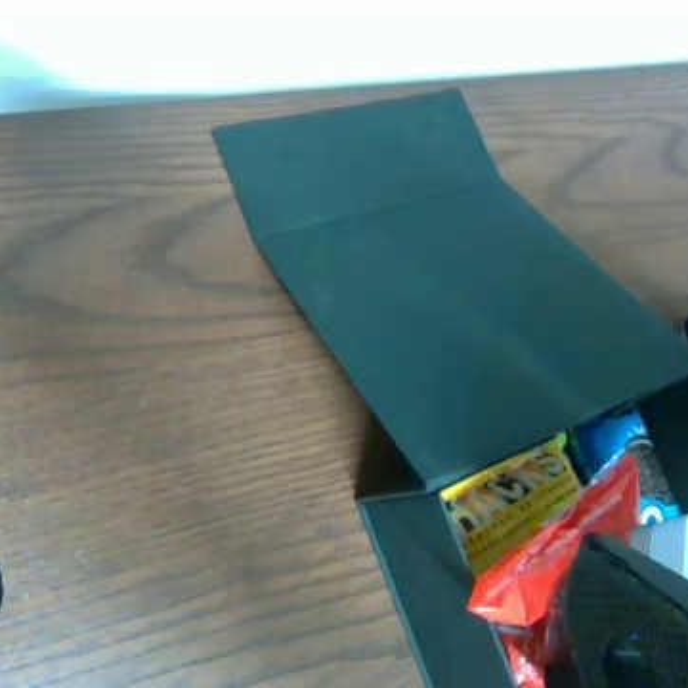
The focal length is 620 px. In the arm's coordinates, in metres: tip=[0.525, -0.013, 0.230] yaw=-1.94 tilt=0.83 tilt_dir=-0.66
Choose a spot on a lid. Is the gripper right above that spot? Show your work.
Lid: pixel (492, 341)
Where the gripper would land: (131, 556)
Gap right in the image: about 0.178 m
Gap up in the image: about 0.115 m
Image right, in the arm's axes = (cos(yaw), sin(yaw)) = (cos(-1.94), sin(-1.94)) = (-0.361, -0.933)
Image up, in the arm's axes = (-sin(yaw), cos(yaw)) = (0.933, -0.361)
Move = gap right * image right + gap up * image up = 0.178 * (-0.361, -0.933) + 0.115 * (0.933, -0.361) = (0.043, -0.208) m
New position = tip + move = (0.525, -0.013) + (0.043, -0.208) = (0.568, -0.221) m
Distance to move = sqrt(0.043^2 + (-0.208)^2) = 0.212 m
Lined up (within 0.02 m)? 0.212 >= 0.02, so no
